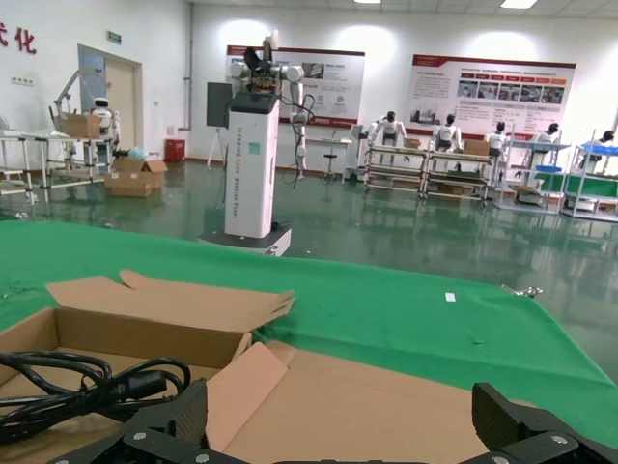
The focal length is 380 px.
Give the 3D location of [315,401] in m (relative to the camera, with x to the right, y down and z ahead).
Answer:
(0.004, 0.172, 0.389)

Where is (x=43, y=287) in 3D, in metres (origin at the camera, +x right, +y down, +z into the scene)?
(-0.432, 0.086, 0.605)

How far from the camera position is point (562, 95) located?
598.7 centimetres

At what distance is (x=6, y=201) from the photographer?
13.066ft

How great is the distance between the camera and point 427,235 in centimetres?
411.9

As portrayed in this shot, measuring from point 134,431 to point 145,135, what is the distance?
7.156 m

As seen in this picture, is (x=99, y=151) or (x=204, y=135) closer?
(x=99, y=151)

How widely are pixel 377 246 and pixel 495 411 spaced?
349.6 cm

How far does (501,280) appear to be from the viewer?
118.69 inches

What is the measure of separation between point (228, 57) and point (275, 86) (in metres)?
4.814

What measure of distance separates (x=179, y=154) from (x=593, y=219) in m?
6.847

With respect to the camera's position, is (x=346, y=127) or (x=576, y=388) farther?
(x=346, y=127)

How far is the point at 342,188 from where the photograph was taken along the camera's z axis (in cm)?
611.3

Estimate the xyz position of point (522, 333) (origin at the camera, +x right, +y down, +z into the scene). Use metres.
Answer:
(0.330, 0.154, 0.584)

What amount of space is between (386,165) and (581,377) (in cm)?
599.5

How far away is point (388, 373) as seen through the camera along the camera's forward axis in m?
0.454

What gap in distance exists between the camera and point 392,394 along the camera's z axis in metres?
0.414

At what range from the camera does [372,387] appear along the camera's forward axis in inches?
16.71

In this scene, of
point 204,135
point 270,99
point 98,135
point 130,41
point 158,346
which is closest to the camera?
point 158,346

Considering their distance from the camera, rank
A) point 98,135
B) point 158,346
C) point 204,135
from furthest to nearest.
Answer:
1. point 204,135
2. point 98,135
3. point 158,346

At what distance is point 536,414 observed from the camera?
0.409ft

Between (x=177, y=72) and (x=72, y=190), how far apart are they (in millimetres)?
3273
